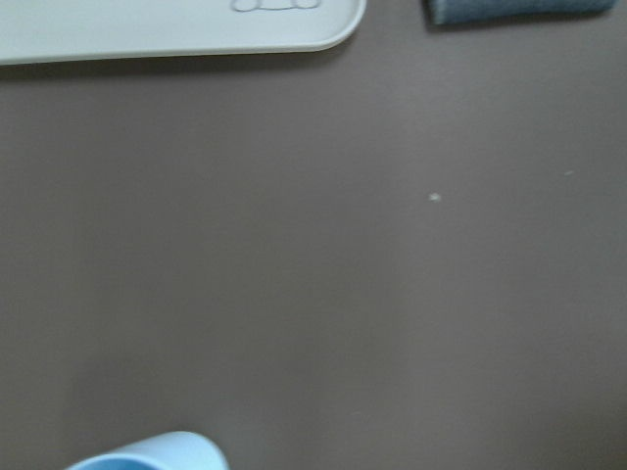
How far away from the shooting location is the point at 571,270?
27.2 cm

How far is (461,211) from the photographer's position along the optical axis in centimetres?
28.1

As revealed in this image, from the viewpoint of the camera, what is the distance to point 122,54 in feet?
0.983

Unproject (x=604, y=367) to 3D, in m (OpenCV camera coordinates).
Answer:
(0.169, 0.078, 0.262)

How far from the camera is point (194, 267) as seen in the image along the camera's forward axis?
0.280 metres

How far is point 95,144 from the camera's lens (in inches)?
11.68

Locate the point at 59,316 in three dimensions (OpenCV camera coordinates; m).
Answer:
(-0.157, 0.051, 0.278)

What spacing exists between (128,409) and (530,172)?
283mm

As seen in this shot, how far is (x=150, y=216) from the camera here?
287 mm

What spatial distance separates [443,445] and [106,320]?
21.2 centimetres

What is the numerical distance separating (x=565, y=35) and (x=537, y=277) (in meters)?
0.163

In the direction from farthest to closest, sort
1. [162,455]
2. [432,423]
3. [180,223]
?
1. [180,223]
2. [432,423]
3. [162,455]

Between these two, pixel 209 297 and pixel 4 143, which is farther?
pixel 4 143

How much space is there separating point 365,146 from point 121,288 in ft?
0.579

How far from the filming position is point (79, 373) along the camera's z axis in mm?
271

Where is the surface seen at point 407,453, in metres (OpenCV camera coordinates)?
(0.053, 0.125, 0.258)

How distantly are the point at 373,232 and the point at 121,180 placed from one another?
165 mm

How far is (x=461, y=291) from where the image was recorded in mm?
272

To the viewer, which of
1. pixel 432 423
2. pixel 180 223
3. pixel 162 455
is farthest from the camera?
pixel 180 223

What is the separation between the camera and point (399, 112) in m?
0.293

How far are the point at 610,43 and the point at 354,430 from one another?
0.971 feet

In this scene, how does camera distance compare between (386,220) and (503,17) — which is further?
(503,17)

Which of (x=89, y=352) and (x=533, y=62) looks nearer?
(x=89, y=352)
